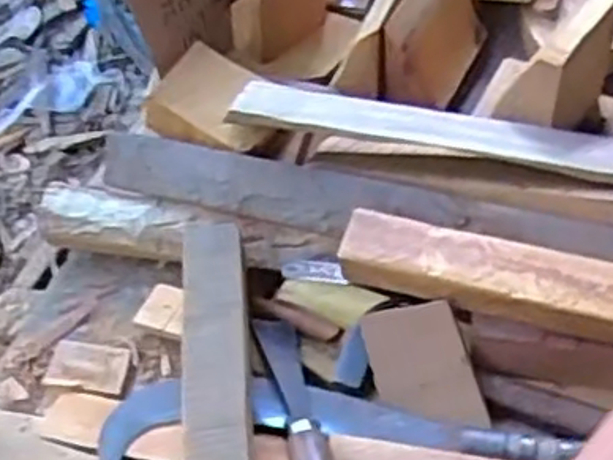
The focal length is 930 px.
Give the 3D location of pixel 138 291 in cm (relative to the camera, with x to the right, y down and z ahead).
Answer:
(-15.1, 5.5, 83.5)

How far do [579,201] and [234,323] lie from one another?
0.962 feet

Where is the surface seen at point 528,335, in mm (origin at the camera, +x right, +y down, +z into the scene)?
(169, 80, 708)

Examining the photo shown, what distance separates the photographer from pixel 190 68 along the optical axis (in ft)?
2.886

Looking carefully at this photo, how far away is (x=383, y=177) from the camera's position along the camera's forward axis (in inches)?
31.05

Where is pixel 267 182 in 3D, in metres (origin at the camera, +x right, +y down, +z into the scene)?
(-0.034, -0.041, 0.803)

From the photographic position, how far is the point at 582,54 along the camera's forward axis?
804 millimetres

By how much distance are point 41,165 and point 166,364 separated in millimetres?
1035

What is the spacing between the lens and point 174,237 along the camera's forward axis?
831mm

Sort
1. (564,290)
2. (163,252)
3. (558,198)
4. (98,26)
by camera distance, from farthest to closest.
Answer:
1. (98,26)
2. (163,252)
3. (558,198)
4. (564,290)

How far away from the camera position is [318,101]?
0.817m

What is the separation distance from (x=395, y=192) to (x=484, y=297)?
12.3 centimetres

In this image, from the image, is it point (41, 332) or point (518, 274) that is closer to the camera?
point (518, 274)

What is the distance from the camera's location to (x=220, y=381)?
27.13 inches

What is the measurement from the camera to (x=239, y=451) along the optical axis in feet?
2.138

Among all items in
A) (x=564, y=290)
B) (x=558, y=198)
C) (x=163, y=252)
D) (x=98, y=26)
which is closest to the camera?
(x=564, y=290)

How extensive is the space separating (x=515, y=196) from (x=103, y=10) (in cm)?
141.3

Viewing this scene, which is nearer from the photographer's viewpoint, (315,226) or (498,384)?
(498,384)

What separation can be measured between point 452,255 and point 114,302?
31.1 centimetres

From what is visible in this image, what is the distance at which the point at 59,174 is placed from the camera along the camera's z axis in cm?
168.8

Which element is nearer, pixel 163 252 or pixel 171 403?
pixel 171 403

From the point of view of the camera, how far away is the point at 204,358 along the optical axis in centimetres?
70.2

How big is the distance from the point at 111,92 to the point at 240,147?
103.0cm
